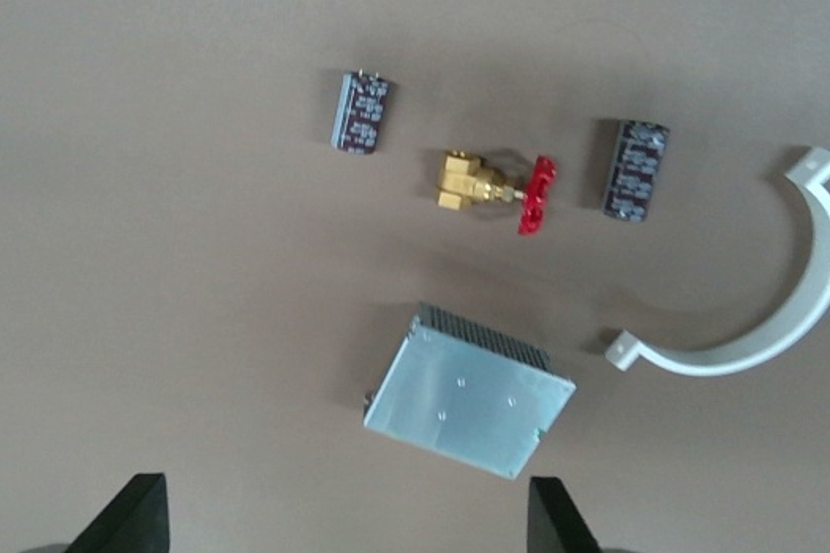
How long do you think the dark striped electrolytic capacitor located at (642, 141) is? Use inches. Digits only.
2.5

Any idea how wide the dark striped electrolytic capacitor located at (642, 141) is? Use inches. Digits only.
1.2

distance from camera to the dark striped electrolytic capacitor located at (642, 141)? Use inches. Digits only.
15.1

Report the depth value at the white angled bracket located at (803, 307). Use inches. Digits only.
17.3

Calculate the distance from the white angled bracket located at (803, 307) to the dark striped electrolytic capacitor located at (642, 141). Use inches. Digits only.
7.3

